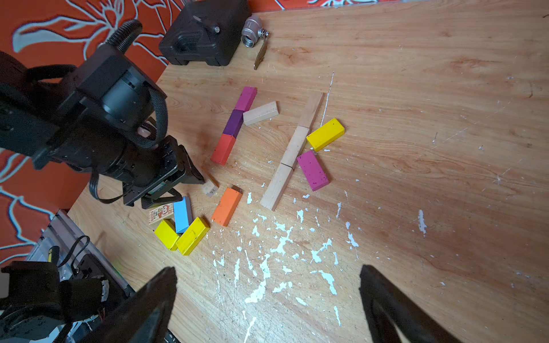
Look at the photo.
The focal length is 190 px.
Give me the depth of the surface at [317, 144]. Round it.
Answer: Maybe 13 in.
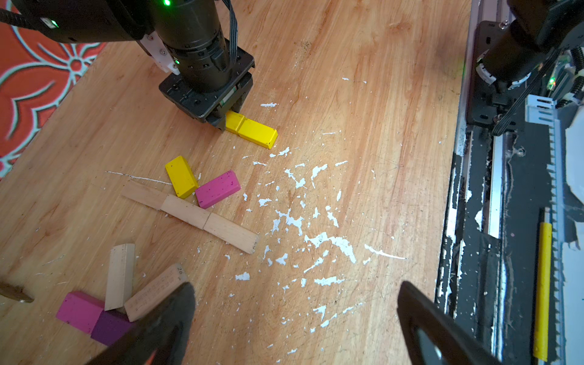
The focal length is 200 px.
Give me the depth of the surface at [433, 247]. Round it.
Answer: Maybe 10 in.
